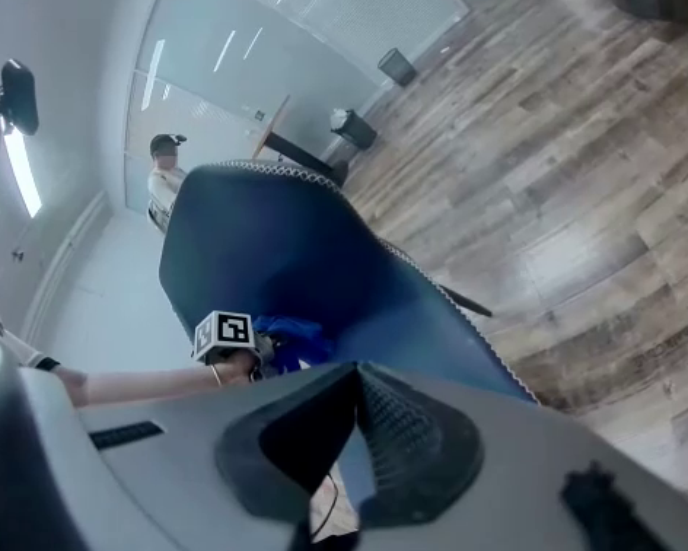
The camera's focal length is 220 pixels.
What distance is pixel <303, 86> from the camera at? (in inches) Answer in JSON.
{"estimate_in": 65.7}
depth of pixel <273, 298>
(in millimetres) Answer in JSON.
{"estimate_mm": 402}
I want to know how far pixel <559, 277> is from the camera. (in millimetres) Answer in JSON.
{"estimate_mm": 460}
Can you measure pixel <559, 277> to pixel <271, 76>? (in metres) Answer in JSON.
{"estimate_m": 2.524}
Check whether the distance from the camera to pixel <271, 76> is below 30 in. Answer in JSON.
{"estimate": false}
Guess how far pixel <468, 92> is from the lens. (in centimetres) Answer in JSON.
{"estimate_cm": 86.9}
